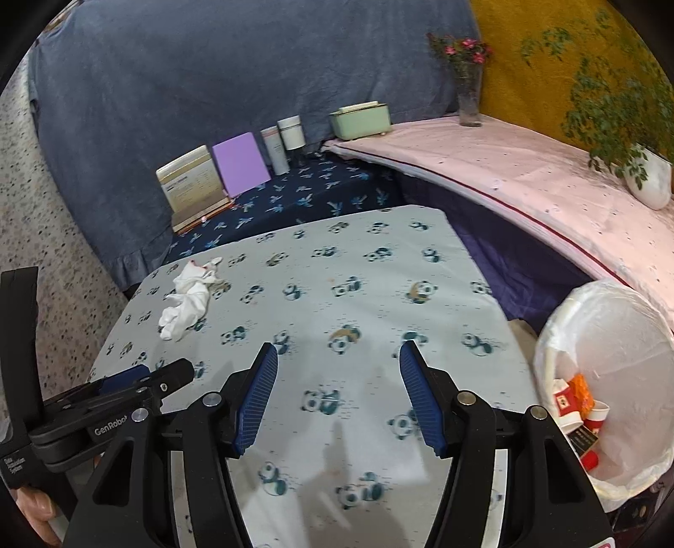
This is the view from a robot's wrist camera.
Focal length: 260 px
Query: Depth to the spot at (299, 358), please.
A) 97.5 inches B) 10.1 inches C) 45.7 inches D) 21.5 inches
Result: B)
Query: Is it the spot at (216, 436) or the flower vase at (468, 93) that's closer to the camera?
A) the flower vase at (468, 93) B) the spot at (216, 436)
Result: B)
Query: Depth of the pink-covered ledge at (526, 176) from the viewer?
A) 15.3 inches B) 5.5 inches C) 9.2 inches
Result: A)
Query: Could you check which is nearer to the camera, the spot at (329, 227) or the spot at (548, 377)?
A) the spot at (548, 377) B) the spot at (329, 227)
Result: A)
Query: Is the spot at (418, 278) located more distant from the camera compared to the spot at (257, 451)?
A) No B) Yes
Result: B)
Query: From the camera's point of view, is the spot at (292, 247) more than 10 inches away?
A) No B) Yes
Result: B)
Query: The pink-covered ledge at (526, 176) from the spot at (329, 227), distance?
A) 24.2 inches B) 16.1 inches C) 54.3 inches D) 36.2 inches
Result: B)
